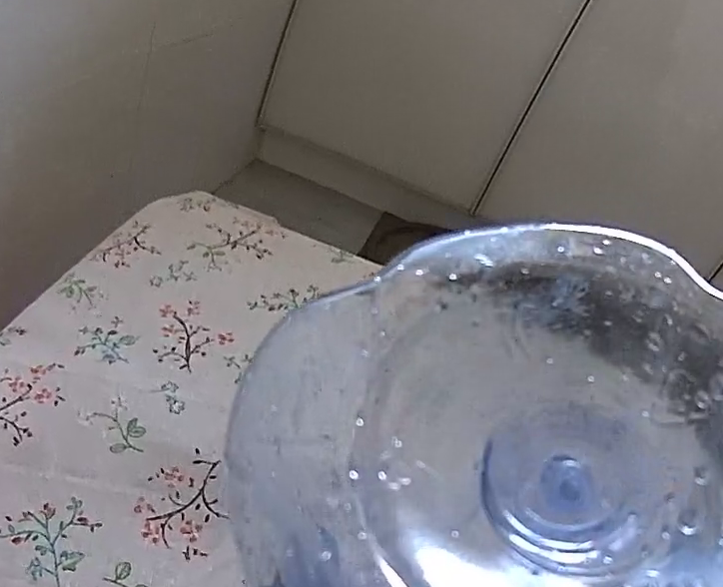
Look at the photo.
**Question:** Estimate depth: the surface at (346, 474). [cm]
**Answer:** 8.6 centimeters

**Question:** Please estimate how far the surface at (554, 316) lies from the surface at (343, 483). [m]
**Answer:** 0.043 meters

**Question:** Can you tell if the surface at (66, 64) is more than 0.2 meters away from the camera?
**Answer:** Yep

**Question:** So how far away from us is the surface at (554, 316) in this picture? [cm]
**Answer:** 9.7 centimeters

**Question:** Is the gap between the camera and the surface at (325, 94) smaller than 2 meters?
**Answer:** Yep

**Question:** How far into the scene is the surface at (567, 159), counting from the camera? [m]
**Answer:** 0.878 meters

